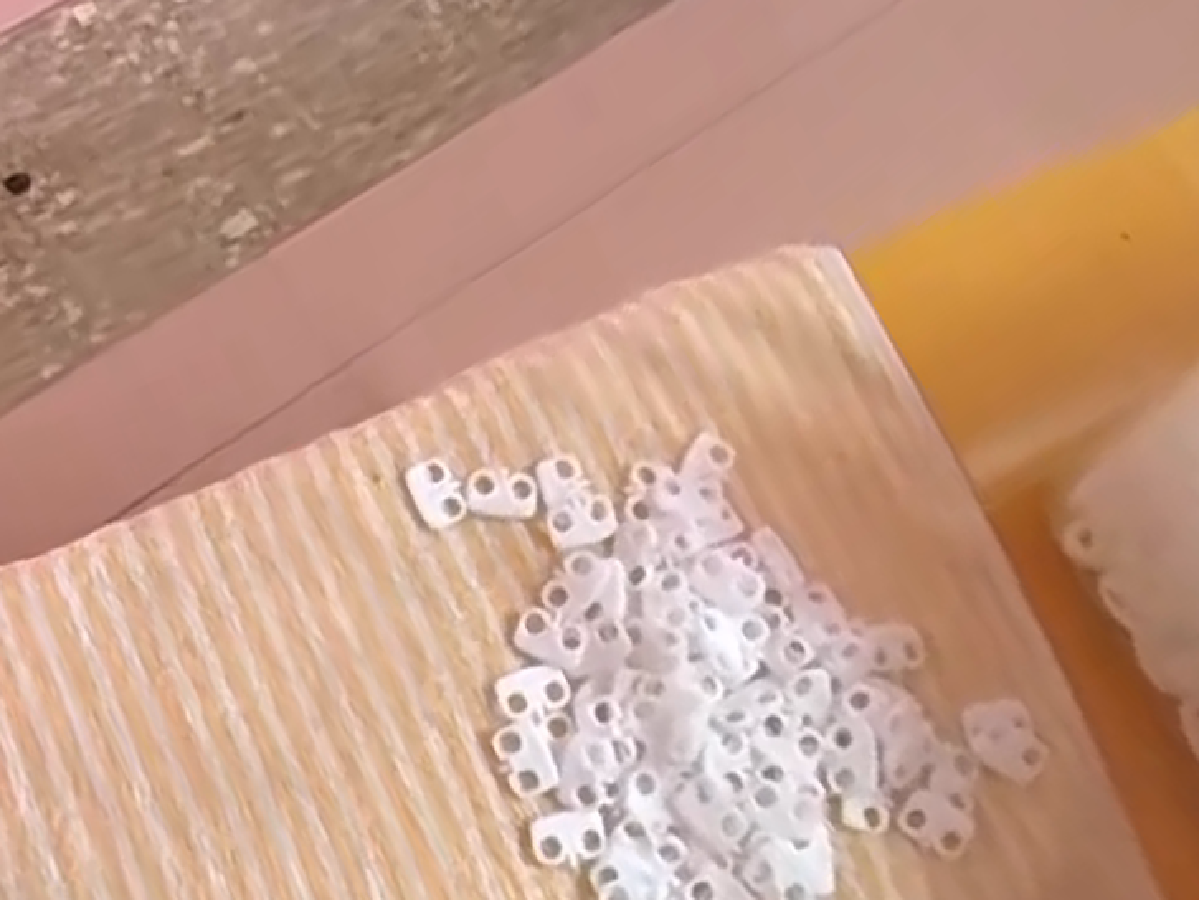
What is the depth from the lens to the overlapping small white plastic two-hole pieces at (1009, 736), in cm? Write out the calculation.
Edge pixels: (1010, 698), (1010, 781)
Physical span parallel to the image plane ≈ 2.2 cm
Apparent span = 781 - 698 = 83 px
Focal length ≈ 1280 px
Depth = focal length * physical span / apparent span = 1280 * 2.2 / 83 = 33.9 cm
